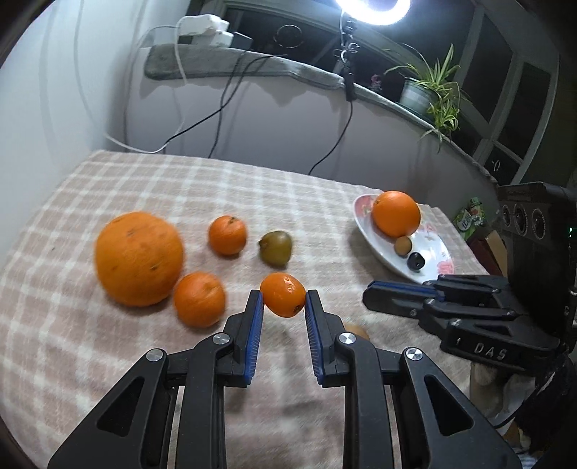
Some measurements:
Need the farther of the grey ledge at pixel <231, 63> and the checked cloth at pixel <180, 188> from the camera.
1: the grey ledge 2: the checked cloth
1
How far does the camera sit from the potted plant at pixel <429, 90>?
1: 0.429m 2: 0.203m
1
From this vantage point, how far off is the small mandarin at pixel <283, 294>?
1: 0.072m 2: 0.118m
2
How far off is the green-brown fruit at pixel <276, 247> from whoever took this picture?
1: 0.201m 2: 0.117m
1
which is nearer, the spot at <234, 394> or the spot at <285, 203>
1: the spot at <234, 394> 2: the spot at <285, 203>
1
In this picture, how far from the camera is the spot at <277, 364>?
1: 0.234m 2: 0.142m 3: 0.388m 4: 0.086m
2
